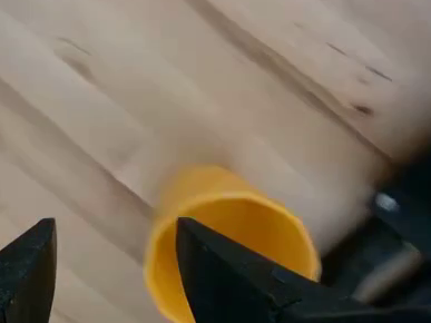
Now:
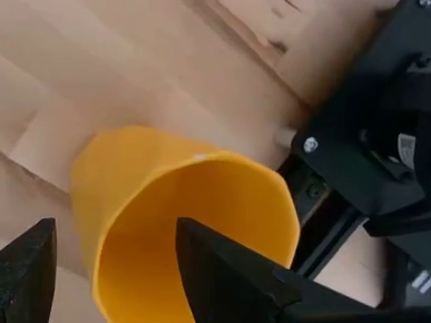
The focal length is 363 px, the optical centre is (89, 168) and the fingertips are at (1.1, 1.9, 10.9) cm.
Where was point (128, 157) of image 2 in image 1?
[186, 187]
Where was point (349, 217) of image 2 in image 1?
out of view
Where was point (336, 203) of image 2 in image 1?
[426, 267]
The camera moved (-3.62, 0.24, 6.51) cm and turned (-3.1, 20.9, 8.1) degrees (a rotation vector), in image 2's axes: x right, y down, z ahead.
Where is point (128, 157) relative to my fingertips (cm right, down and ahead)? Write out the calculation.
Match in image 1: (186, 187)
Lens distortion: small
With the camera's turn undone = (186, 187) rotated by (3.1, -20.9, -8.1) degrees = (52, 163)
Parallax in x = 52 - 128 = -76 px
Pixels from centre = 52 - 89 = -37 px
Depth = (focal length * move right - pixels from centre * move ahead) / parallax = (363 * (-3.62) - (-37) * 6.51) / (-76) = (-1314.06 - (-240.87)) / (-76) = -1073.19 / (-76) = 14.1 cm
Right of the camera = (x - centre x) * depth / focal length = (128 - 89) * 14.1 / 363 = 1.5 cm
Down from the camera = (y - centre y) * depth / focal length = (157 - 168) * 14.1 / 363 = -0.4 cm
Offset = (right, down, depth) - fingertips = (1.5, -0.4, 14.1) - (1.1, 1.9, 10.9) = (0.4, -2.3, 3.2) cm
Between the fingers? no
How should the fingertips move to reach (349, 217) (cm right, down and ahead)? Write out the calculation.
Match in image 1: out of view, so can't triangulate
Depth: about 24.0 cm
Right of the camera: about 17.4 cm
Down from the camera: about 3.3 cm
Offset = (right, down, depth) - fingertips = (17.4, 3.3, 24.0) - (1.1, 1.9, 10.9) = (16.3, 1.4, 13.1) cm
Between the fingers? no
